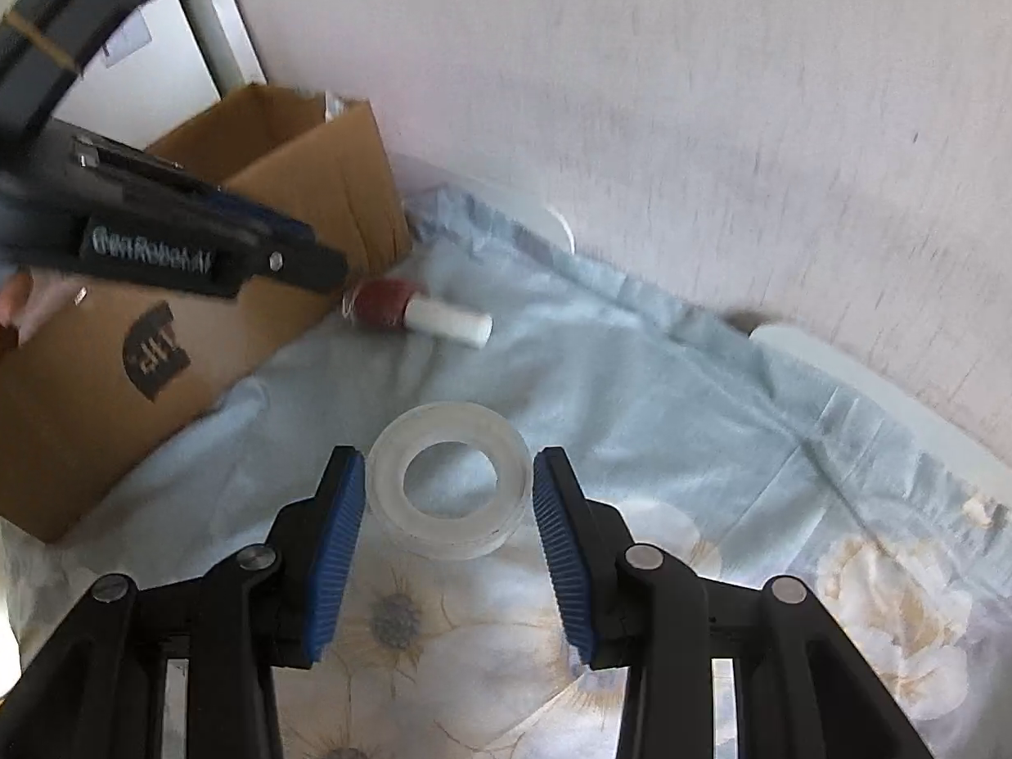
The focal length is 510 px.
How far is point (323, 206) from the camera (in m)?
0.26
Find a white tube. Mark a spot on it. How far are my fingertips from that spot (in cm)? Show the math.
Where the fingertips would meet: at (452, 466), depth ≈ 12.9 cm
White tube: at (430, 317), depth ≈ 26.2 cm
Forward = object depth - fingertip depth = 26.2 - 12.9 = 13.3 cm
Right of the fingertips ≈ -1.0 cm
Down from the fingertips ≈ -4.2 cm
Distance = √(forward² + right² + down²) = √(13.3² + (-1.0)² + (-4.2)²) = 14.0 cm
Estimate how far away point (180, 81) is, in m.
0.39
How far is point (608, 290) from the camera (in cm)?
23.8
